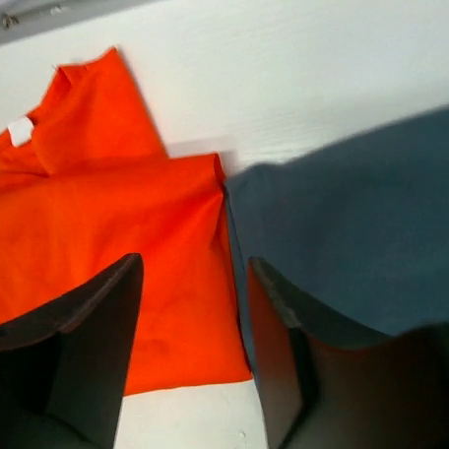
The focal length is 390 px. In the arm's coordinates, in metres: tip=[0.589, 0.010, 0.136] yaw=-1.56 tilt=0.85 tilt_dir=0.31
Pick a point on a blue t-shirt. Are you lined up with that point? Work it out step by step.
Blue t-shirt: pixel (390, 242)
Going straight down, the gripper lands at: (250, 234)
Gap right in the image ≈ 0.081 m
Gap up in the image ≈ -0.002 m
Image right, in the arm's axes = (cos(yaw), sin(yaw)) = (cos(-1.56), sin(-1.56)) = (0.011, -1.000)
Image up, in the arm's axes = (-sin(yaw), cos(yaw)) = (1.000, 0.011)
Move = gap right * image right + gap up * image up = 0.081 * (0.011, -1.000) + (-0.002) * (1.000, 0.011) = (-0.001, -0.081) m
Goal = tip + move = (0.589, 0.010) + (-0.001, -0.081) = (0.588, -0.071) m
Length of the move = sqrt((-0.001)^2 + (-0.081)^2) = 0.081 m
Lined up (within 0.02 m)? 0.081 >= 0.02, so no
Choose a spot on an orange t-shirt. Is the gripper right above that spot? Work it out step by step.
Orange t-shirt: pixel (96, 233)
Going straight down, the gripper lands at: (250, 234)
Gap right in the image ≈ -0.103 m
Gap up in the image ≈ -0.002 m
Image right, in the arm's axes = (cos(yaw), sin(yaw)) = (cos(-1.56), sin(-1.56)) = (0.011, -1.000)
Image up, in the arm's axes = (-sin(yaw), cos(yaw)) = (1.000, 0.011)
Move = gap right * image right + gap up * image up = -0.103 * (0.011, -1.000) + (-0.002) * (1.000, 0.011) = (-0.003, 0.103) m
Goal = tip + move = (0.589, 0.010) + (-0.003, 0.103) = (0.586, 0.113) m
Length of the move = sqrt((-0.003)^2 + 0.103^2) = 0.103 m
Lined up (within 0.02 m)? 0.103 >= 0.02, so no
